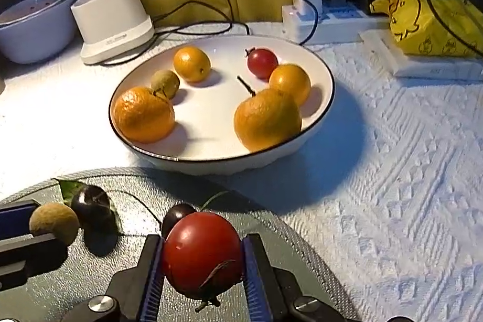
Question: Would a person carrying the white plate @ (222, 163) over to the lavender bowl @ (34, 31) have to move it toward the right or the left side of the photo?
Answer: left

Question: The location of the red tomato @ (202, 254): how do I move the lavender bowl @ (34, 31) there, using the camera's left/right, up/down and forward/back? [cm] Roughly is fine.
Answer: 22 to the right, 20 down and 25 back

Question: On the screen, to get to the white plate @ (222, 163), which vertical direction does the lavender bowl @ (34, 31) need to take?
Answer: down

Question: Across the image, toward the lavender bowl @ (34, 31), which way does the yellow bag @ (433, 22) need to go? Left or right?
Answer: left

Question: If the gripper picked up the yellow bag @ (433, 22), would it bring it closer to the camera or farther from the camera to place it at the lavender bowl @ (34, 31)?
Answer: farther

